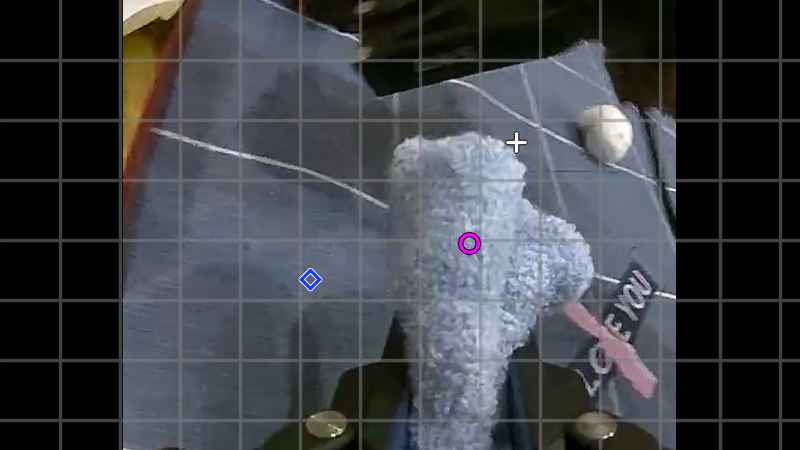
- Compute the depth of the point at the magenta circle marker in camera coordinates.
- The depth is 9.7 cm.
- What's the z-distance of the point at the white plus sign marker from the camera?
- About 33.8 cm.
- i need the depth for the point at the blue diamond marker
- I'd estimate 19.7 cm.
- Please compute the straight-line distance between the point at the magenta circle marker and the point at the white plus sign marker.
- About 25.5 cm, straight-line.
